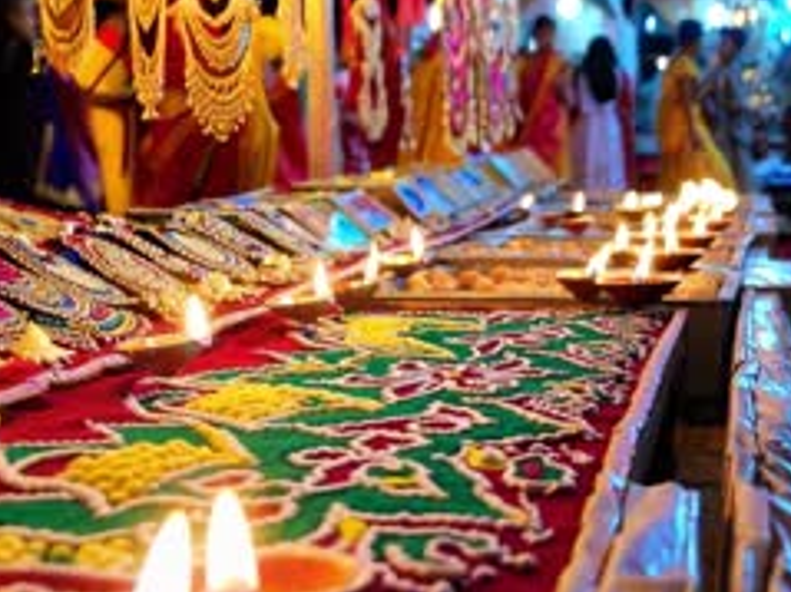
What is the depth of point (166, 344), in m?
1.643
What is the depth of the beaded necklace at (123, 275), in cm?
219.8
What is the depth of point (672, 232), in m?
2.619
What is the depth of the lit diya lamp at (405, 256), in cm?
273.8
